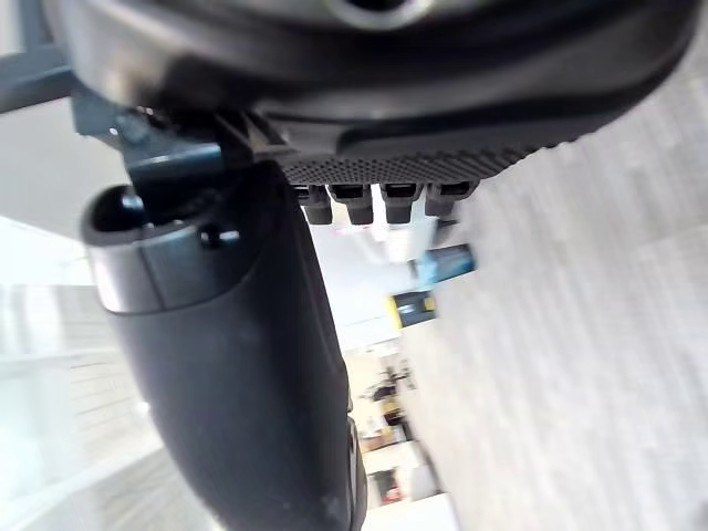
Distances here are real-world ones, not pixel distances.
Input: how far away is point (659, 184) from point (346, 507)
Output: Approximately 1034 millimeters.
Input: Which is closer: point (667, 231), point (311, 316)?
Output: Point (311, 316) is closer to the camera.
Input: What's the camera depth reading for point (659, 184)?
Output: The depth is 785 millimeters.
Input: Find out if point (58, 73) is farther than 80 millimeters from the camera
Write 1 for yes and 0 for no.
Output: 1
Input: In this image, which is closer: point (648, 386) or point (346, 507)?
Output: point (346, 507)
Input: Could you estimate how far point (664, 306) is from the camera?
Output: 854 millimeters from the camera.
